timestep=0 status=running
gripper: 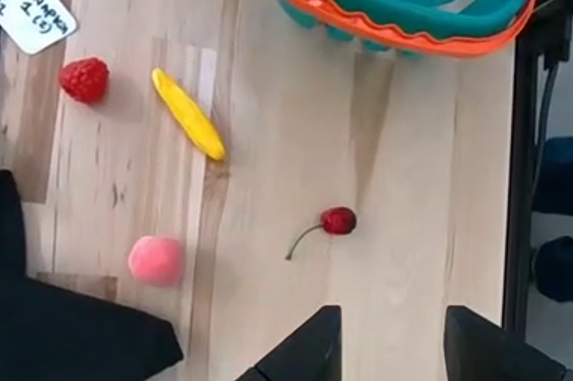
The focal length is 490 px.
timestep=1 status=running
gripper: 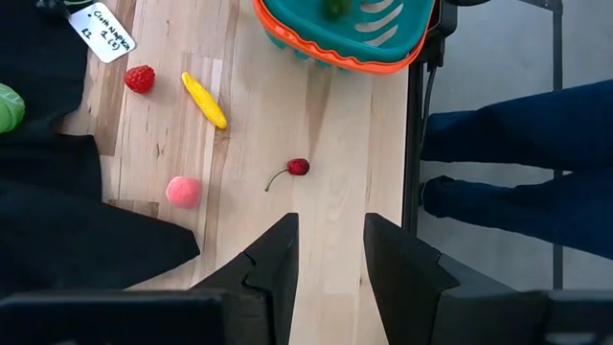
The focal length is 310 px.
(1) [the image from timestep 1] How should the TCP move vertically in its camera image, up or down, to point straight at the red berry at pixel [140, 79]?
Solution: up
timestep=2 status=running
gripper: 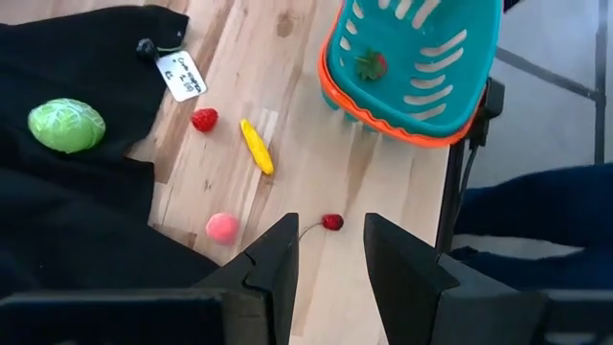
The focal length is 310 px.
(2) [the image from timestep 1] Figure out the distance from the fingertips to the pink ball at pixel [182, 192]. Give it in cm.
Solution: 22.2
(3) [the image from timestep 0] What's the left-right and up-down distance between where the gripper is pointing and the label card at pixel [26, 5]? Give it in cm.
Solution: 20.7 to the left and 9.2 up
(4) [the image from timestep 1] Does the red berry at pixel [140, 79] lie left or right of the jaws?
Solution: left
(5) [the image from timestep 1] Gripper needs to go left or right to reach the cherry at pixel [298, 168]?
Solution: left
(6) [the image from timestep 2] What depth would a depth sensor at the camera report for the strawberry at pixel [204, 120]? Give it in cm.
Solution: 31.9
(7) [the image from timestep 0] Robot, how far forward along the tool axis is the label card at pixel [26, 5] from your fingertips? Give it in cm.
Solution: 22.1
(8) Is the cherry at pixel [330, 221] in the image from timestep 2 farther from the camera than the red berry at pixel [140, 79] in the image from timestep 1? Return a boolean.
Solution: True
